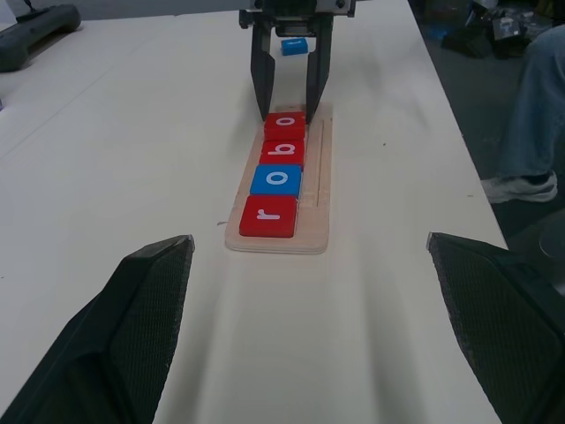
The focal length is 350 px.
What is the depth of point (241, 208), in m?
0.219
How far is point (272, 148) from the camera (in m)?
0.254
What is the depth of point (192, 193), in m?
0.238
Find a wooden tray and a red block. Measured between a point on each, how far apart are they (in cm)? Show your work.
Wooden tray: pixel (311, 238), depth ~ 19.5 cm
Red block: pixel (269, 215), depth ~ 20.4 cm
Gap across the image ~ 2.6 cm
Depth gap = 20.4 - 19.5 = 0.9 cm
Straight-line distance = sqrt(gap across the image**2 + depth gap**2) = sqrt(2.6**2 + 0.9**2) = 2.8 cm
